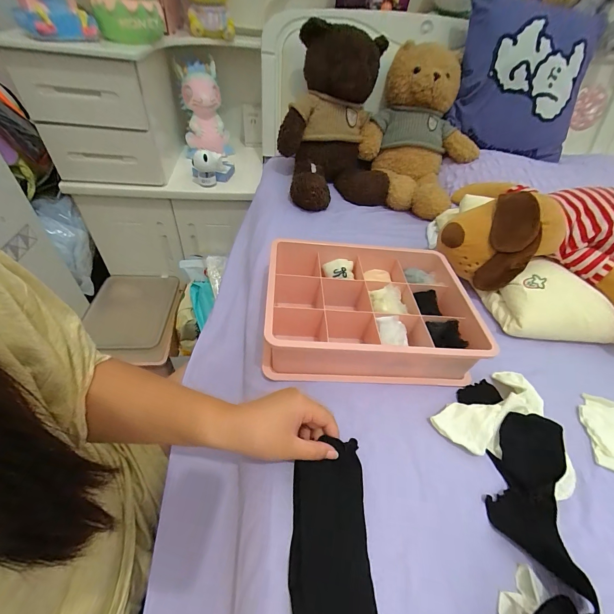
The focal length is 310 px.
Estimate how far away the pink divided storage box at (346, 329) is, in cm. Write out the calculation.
Edges: (262, 340), (498, 347)
Real size ≈ 35.6 cm
Size in pixels = √((498 − 262)² + (347 − 340)²) = 236 px
Depth = focal length × real size / size in pixels = 310 × 35.6 / 236 = 46.8 cm
